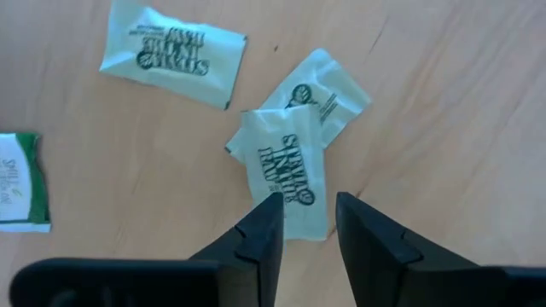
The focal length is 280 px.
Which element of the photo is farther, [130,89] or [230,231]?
[130,89]

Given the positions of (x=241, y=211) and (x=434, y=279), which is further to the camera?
(x=241, y=211)

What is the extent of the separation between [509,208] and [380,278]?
0.322 ft

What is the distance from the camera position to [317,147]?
4.76 inches

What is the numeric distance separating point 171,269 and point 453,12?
0.140 metres

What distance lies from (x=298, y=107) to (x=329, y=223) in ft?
0.186

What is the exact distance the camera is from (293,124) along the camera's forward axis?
0.118m

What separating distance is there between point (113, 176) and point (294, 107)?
0.313 ft

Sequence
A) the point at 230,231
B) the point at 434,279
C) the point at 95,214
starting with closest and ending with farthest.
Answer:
the point at 434,279
the point at 230,231
the point at 95,214

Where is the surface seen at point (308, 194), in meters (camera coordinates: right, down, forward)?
(0.015, 0.017, 0.122)

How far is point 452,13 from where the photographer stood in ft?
0.376

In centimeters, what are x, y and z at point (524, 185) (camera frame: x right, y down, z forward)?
(11.1, 1.3, 12.2)

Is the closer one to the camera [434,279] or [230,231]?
[434,279]

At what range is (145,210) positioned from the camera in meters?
0.137

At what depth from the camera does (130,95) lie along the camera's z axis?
129mm

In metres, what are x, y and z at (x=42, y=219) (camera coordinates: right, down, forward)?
(-0.121, 0.033, 0.141)

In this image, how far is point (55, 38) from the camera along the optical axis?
128mm

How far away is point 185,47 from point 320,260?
11.8 cm

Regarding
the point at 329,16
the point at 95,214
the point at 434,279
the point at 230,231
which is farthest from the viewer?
the point at 95,214

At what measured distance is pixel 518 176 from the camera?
4.78 inches

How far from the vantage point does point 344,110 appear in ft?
0.403

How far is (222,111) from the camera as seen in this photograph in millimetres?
127
